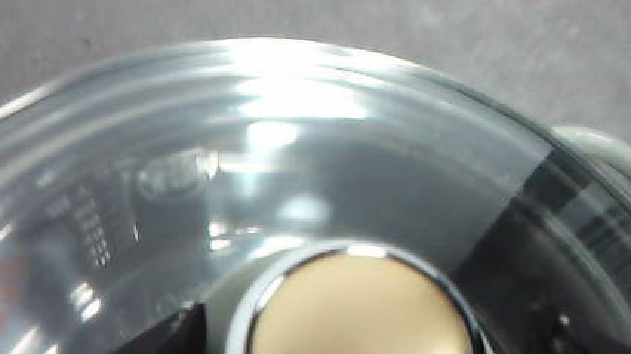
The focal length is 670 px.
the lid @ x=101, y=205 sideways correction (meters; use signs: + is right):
-0.08
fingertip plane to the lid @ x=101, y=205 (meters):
0.07
